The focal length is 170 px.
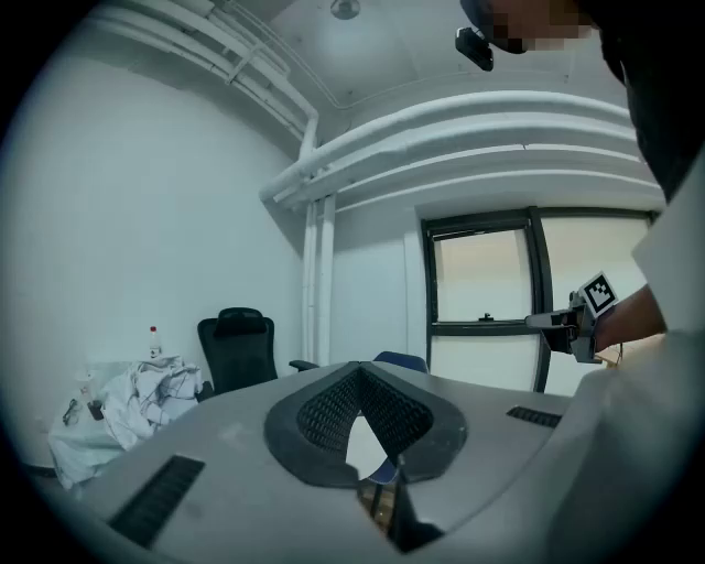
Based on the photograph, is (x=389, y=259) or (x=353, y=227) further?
(x=353, y=227)

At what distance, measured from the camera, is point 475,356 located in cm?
102.0

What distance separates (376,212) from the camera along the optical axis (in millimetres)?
1265

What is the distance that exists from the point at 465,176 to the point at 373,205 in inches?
28.41

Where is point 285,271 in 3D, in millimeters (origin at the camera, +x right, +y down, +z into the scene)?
(-619, -81, 1429)

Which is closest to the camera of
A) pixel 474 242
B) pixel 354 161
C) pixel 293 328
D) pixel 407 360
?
pixel 407 360

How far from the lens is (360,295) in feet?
4.097

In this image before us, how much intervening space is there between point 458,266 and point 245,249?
65.02 inches

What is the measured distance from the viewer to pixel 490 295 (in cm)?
105.2

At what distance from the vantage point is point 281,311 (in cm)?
135.8

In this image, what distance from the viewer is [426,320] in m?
1.174

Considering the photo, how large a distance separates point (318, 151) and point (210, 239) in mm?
896

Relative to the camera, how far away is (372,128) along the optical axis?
0.689m

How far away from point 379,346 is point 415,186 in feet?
3.966

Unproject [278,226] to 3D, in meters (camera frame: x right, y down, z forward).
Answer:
(-0.683, -0.483, 1.368)

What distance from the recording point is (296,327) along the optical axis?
4.860ft

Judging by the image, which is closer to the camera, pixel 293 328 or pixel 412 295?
pixel 412 295
